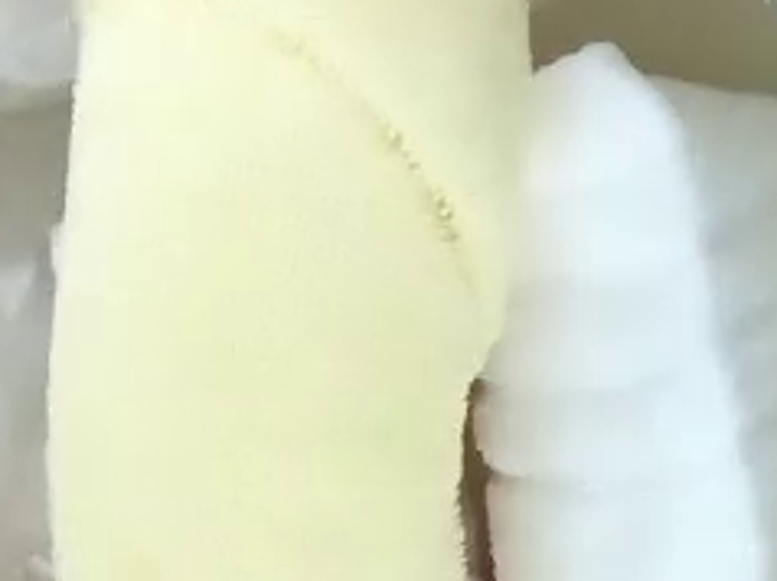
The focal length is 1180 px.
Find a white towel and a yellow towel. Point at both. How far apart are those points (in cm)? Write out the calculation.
White towel: pixel (651, 399), depth: about 21.7 cm
Yellow towel: pixel (301, 96), depth: about 16.1 cm
Difference in the image plane: about 7.2 cm
Depth difference = 21.7 - 16.1 = 5.6 cm
Straight-line distance = sqrt(difference in the image plane^2 + depth difference^2) = sqrt(7.2^2 + 5.6^2) = 9.1 cm
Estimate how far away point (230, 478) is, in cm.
18.3
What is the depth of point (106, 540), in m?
0.189
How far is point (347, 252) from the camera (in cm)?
17.3
